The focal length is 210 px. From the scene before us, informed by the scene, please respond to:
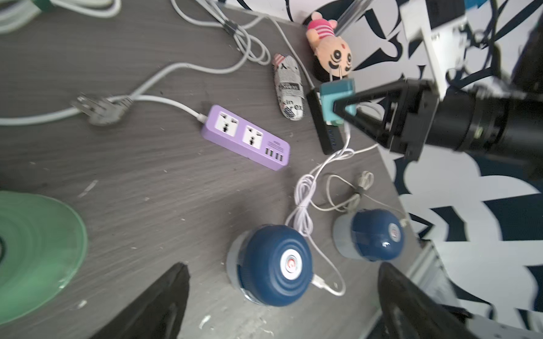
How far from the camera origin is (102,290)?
24.2 cm

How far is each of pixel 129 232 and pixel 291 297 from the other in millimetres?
211

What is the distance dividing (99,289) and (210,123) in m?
0.233

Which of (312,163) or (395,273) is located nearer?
(395,273)

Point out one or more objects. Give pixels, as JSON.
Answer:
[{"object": "mint green grinder", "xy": [26, 252]}, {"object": "white cable", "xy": [303, 201]}]

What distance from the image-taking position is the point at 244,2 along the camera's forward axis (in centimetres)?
51.3

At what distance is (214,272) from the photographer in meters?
0.305

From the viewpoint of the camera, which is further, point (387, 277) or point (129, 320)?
point (387, 277)

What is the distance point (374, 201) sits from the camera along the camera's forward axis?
1.806 ft

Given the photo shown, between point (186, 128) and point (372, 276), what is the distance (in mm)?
483

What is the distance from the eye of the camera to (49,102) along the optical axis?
0.260 meters

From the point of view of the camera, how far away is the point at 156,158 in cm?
30.6

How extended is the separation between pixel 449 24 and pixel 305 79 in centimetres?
39.9

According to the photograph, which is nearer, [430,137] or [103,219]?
[430,137]

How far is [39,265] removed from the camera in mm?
149

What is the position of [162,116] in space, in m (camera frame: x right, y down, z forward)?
(-0.171, -0.079, 0.326)

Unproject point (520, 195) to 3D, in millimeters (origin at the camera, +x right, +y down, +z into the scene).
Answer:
(588, 57, 466)

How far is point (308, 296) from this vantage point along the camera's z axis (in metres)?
0.371
